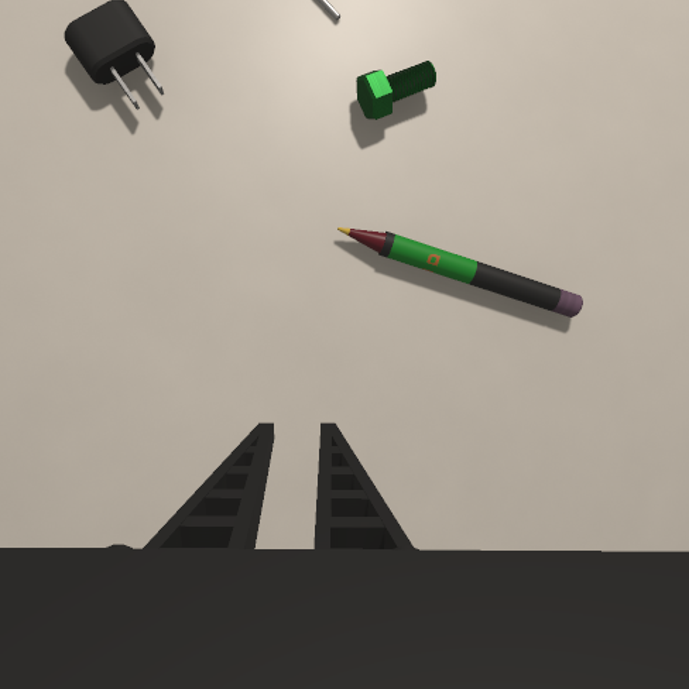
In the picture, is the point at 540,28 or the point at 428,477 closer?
the point at 428,477

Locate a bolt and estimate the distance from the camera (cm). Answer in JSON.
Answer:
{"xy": [391, 88], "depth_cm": 24.6}

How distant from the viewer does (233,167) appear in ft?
0.807

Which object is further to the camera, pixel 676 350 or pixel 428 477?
pixel 676 350

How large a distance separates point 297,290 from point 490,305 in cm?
9.3

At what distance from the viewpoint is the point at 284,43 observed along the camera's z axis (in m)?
0.254

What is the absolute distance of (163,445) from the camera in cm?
23.2

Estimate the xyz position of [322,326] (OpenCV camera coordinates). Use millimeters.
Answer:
(-10, -8, 247)

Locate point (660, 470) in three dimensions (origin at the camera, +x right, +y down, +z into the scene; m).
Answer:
(0.156, 0.062, 0.268)

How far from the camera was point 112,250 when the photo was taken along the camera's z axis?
0.770ft

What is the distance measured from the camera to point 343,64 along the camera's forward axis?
258 mm

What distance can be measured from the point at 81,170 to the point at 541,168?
0.217m

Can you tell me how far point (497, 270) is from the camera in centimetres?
25.1

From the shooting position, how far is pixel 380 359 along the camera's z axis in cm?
25.0

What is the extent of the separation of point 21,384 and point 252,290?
0.106 meters

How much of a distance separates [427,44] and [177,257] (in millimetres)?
160

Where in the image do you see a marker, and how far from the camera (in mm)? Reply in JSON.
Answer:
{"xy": [469, 271], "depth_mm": 248}

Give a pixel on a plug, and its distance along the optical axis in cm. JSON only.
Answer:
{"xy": [112, 44], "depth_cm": 22.5}

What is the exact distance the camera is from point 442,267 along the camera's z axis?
0.811 feet
